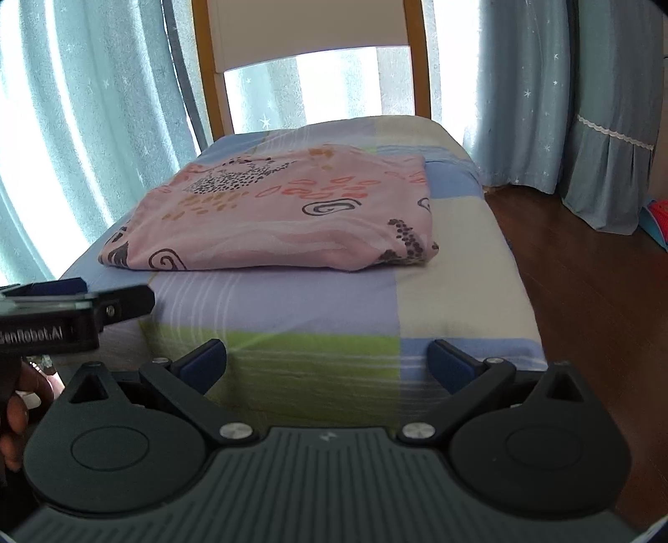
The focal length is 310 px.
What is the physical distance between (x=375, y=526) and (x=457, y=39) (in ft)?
3.189

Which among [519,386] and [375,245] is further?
[375,245]

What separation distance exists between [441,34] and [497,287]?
2.689 feet

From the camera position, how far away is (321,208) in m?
0.195

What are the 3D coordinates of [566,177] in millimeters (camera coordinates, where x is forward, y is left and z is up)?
(829, -819, 344)

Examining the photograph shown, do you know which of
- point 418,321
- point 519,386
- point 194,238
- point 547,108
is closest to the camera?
point 519,386

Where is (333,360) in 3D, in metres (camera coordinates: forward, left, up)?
(0.134, 0.000, -0.037)

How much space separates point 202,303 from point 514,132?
1076 mm

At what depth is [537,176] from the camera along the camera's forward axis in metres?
0.880

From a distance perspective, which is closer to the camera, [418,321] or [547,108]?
[418,321]

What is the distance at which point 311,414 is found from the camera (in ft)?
0.461

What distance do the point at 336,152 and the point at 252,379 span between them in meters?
0.216

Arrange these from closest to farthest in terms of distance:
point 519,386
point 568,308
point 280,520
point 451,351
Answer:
point 280,520
point 519,386
point 451,351
point 568,308

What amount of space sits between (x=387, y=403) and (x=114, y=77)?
626 mm

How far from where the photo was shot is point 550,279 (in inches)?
25.96

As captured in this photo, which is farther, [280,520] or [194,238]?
[194,238]

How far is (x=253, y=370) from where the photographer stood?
0.142 m

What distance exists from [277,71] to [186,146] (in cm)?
20.0

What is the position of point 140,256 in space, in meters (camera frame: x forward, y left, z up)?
(0.198, 0.141, 0.014)

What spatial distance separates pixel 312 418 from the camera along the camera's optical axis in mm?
141

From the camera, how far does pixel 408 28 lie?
0.316 m

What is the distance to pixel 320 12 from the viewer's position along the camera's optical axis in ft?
1.101

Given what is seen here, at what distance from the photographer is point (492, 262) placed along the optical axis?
0.160 meters
